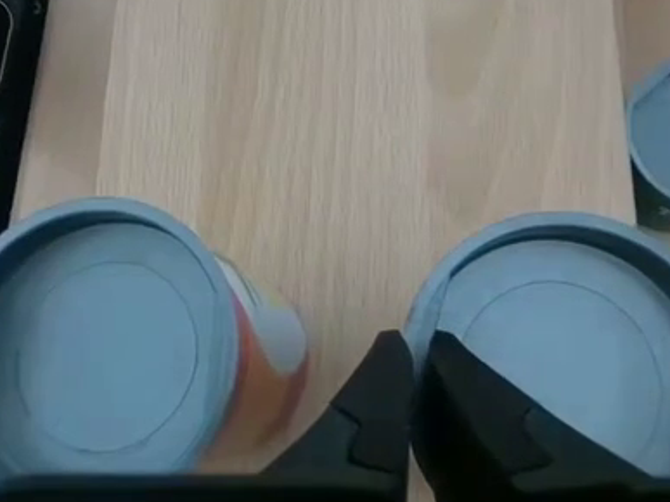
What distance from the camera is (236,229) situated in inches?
8.05

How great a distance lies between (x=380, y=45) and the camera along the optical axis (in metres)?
0.21

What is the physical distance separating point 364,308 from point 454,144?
0.07 m

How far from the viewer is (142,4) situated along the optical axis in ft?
0.76

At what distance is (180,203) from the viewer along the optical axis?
0.687 ft

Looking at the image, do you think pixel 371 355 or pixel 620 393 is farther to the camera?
pixel 620 393

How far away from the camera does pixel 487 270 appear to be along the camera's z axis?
115 mm

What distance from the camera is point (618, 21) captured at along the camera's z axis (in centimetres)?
25.4

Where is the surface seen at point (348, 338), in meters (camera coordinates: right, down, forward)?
(0.005, 0.030, 0.191)

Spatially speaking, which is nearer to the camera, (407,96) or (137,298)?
(137,298)

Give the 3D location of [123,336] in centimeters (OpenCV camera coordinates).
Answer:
(-4.3, 1.8, 11.8)

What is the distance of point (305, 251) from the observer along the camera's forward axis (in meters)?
0.20

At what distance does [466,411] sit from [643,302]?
0.208 feet

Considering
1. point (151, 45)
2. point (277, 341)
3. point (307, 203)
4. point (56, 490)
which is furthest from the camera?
point (151, 45)

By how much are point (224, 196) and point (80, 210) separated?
0.09 meters

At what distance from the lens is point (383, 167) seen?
203 millimetres

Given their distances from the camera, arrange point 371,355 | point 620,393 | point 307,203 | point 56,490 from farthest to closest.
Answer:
point 307,203
point 620,393
point 371,355
point 56,490

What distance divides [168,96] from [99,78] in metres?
0.09

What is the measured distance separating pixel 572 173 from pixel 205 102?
0.14 m

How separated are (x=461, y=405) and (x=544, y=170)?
14.5 centimetres

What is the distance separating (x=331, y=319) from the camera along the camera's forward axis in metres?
0.19

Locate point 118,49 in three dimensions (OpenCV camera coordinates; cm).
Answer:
(-8.6, -8.0, 22.8)

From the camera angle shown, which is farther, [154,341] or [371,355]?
[154,341]
